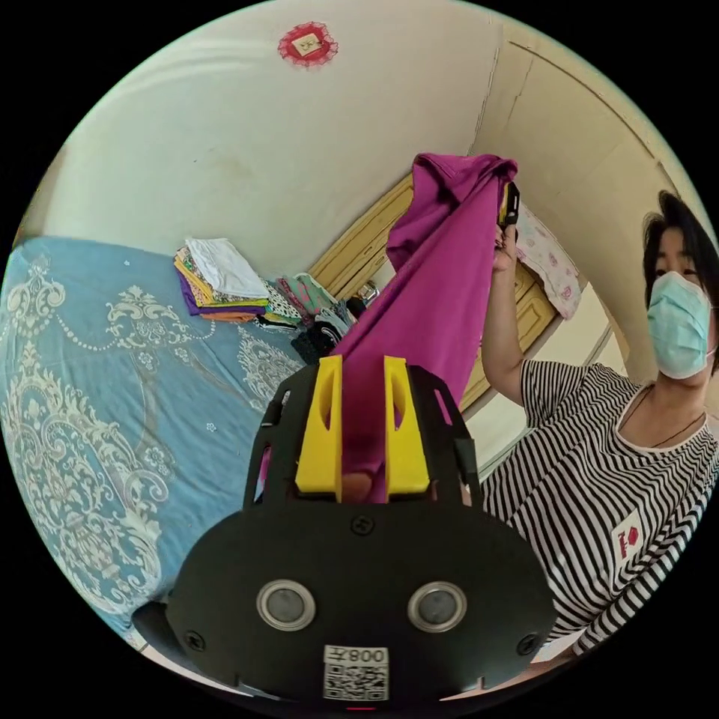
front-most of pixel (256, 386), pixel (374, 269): pixel (256, 386)
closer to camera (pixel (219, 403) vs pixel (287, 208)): pixel (219, 403)
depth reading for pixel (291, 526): 0.045m
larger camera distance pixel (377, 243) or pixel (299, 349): pixel (377, 243)
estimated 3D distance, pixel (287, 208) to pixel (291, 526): 1.490m
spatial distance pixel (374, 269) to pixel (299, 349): 1.036m
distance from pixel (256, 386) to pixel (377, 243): 1.554m
